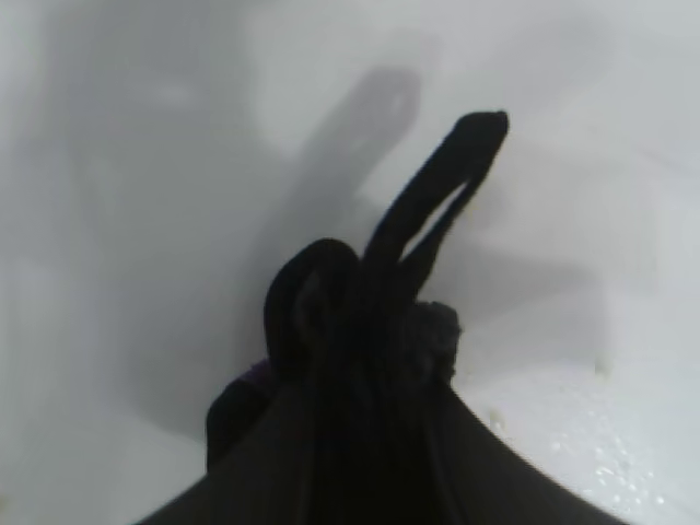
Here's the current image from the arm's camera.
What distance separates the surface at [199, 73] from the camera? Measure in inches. roughly 5.5 inches
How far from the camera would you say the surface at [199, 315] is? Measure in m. roughly 0.138 meters
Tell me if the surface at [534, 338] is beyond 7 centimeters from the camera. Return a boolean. true
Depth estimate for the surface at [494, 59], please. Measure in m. roughly 0.135 meters
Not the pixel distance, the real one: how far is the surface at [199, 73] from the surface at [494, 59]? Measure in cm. roughly 7.2 centimeters
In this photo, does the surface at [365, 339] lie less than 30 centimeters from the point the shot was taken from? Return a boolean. true
